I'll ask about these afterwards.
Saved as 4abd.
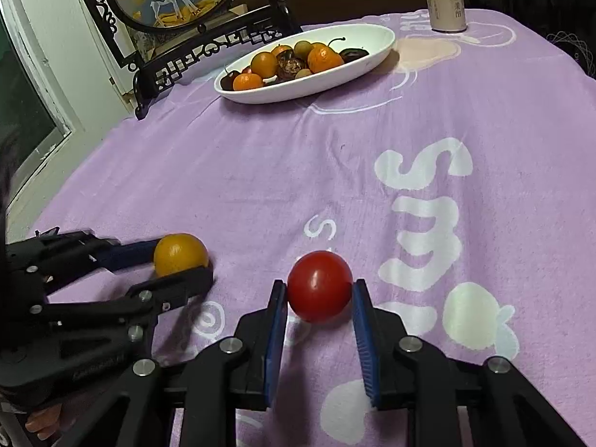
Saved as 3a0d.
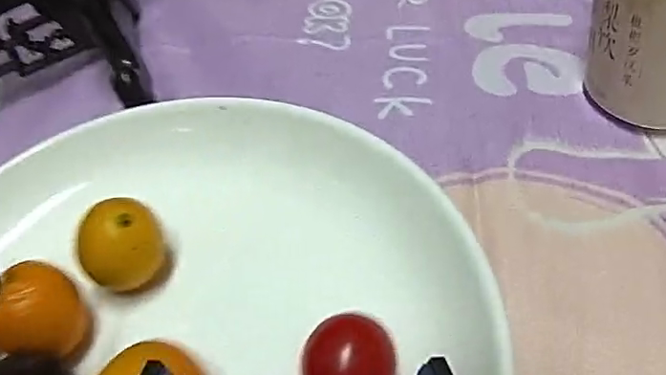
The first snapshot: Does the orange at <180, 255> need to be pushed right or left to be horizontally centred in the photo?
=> right
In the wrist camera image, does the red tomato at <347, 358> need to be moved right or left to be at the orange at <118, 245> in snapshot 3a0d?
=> left
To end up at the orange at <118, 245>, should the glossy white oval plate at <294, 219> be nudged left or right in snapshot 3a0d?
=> left
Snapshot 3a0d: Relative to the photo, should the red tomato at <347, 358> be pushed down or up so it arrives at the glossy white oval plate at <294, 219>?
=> up
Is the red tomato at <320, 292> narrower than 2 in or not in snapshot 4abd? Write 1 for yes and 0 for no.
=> 1
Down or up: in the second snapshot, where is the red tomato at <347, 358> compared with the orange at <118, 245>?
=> down
